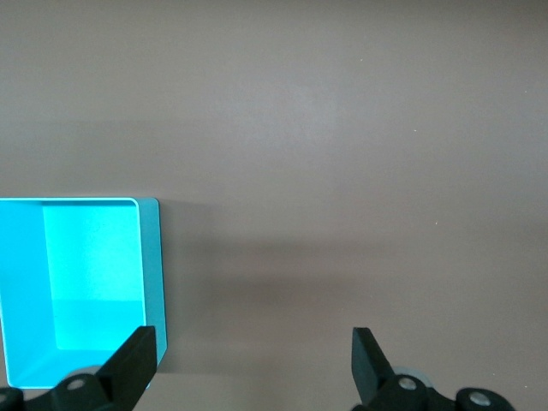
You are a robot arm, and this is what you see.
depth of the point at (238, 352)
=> 64.4 centimetres.
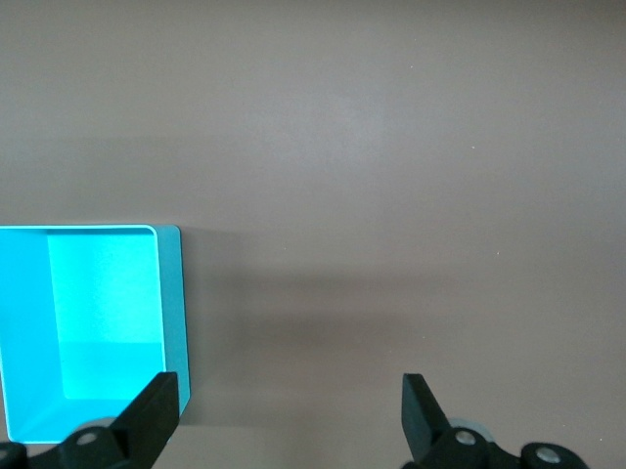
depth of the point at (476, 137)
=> 56.3 centimetres.
